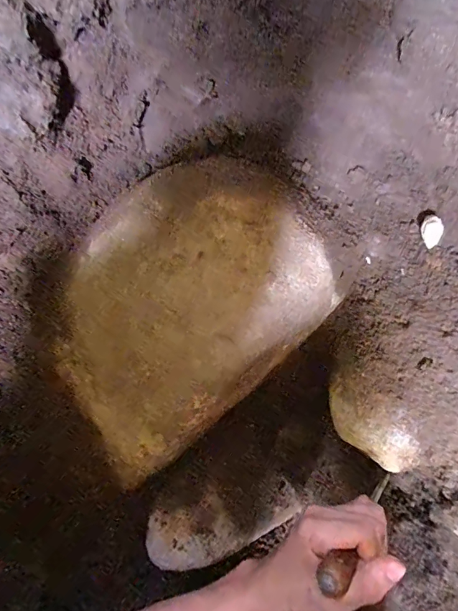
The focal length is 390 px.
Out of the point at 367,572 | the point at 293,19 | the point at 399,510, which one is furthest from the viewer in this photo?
the point at 399,510

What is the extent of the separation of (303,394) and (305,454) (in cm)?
6.9

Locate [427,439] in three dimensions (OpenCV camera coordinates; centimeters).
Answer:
(17.6, 11.9, 34.1)

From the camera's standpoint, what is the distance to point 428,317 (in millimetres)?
360

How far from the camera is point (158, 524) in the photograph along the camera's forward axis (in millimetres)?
399

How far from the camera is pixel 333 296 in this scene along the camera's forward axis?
0.35 m

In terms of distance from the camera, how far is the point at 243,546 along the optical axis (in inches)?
16.33

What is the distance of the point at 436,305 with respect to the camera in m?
0.36

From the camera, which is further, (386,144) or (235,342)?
(386,144)

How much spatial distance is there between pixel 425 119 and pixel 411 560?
44.3 centimetres

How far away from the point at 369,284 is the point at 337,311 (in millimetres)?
42

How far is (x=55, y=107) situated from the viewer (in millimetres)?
313

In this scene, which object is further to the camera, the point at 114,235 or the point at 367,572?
the point at 114,235

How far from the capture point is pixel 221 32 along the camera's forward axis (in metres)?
0.32

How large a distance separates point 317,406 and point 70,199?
0.36 m

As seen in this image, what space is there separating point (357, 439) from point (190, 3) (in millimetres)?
391

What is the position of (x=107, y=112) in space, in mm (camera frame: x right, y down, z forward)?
(-112, -179, 358)

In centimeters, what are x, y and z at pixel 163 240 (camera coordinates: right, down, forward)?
(-5.3, -5.3, 31.4)

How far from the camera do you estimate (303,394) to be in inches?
18.19

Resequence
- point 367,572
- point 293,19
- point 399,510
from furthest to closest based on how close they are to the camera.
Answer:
point 399,510
point 293,19
point 367,572

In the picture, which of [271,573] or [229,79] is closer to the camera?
[271,573]

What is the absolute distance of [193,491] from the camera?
0.41m

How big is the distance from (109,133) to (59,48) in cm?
8.3
